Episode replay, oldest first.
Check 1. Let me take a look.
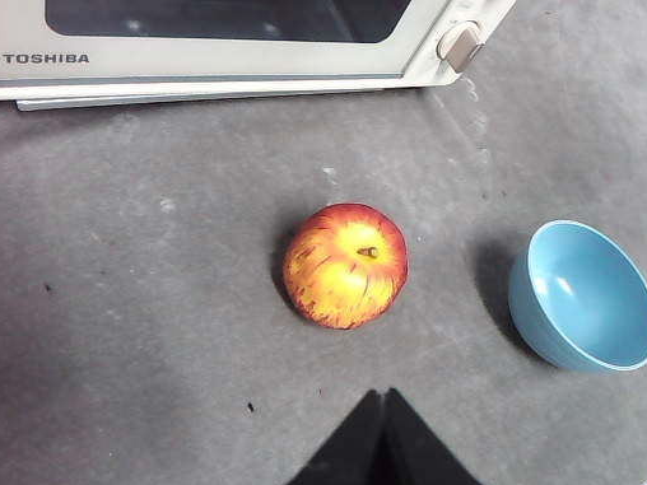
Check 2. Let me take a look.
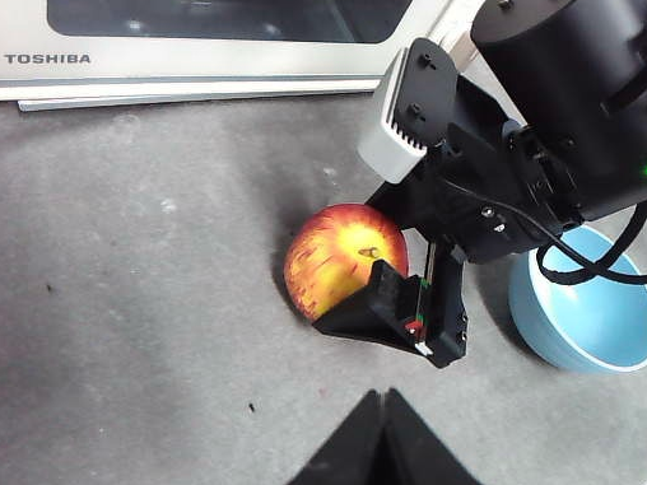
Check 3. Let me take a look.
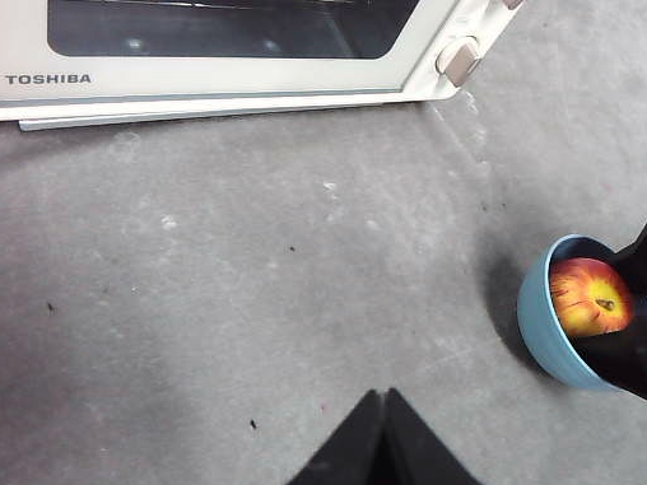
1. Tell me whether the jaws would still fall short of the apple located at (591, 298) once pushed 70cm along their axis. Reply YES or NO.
NO
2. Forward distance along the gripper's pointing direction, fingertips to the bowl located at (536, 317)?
25.2cm
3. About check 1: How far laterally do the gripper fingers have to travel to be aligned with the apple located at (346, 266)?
left by 2.3cm
